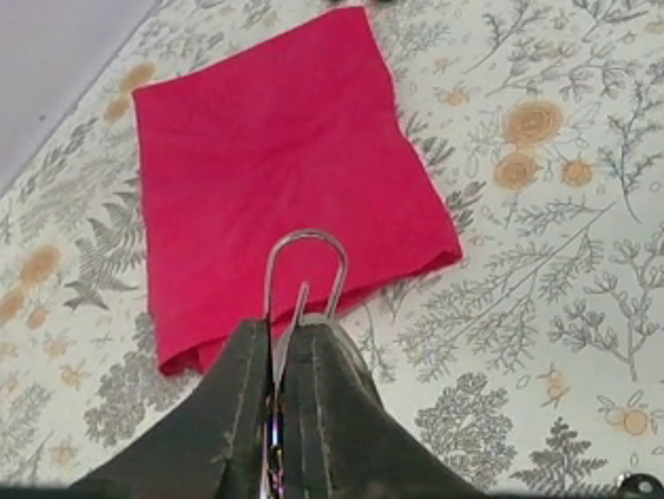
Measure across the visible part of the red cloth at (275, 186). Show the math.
Actual span ≈ 20.2 cm
Edges: (149, 239), (401, 134)
Apparent span = √((401 − 149)² + (239 − 134)²) = 273 px
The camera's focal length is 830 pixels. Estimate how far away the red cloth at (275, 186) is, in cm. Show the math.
Distance from the camera = focal length × actual span / apparent span = 830 × 20.2 / 273 = 61.4 cm
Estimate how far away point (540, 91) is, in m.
0.559
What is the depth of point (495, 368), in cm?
45.4
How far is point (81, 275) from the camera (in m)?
0.656
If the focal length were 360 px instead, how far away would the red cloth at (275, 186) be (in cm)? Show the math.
Distance from the camera = focal length × actual span / apparent span = 360 × 20.2 / 273 = 26.6 cm
